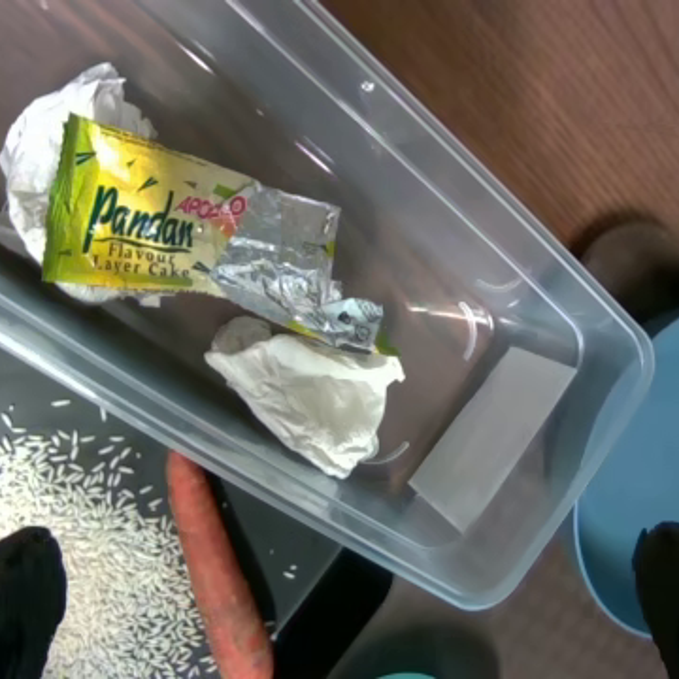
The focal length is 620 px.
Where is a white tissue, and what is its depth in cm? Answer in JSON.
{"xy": [310, 385], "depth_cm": 26.2}
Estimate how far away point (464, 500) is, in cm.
28.5
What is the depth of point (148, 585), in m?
0.289
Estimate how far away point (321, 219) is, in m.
0.270
